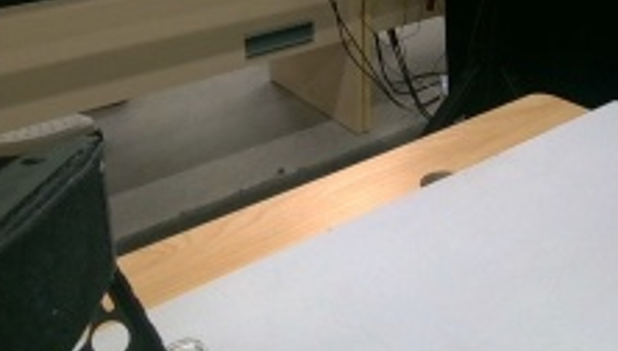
What depth does the camera see the point at column 574, row 34 at? Use a full sentence.
The picture puts the point at column 574, row 34 at a depth of 149 centimeters.
What depth does the camera see the point at column 402, row 93 at? Use a full sentence.
The picture puts the point at column 402, row 93 at a depth of 211 centimeters.
What depth does the camera see the point at column 140, row 327 at? Use a full sentence.
The picture puts the point at column 140, row 327 at a depth of 31 centimeters.
What depth does the camera see the point at column 558, row 229 at? Use a full sentence.
The picture puts the point at column 558, row 229 at a depth of 49 centimeters.
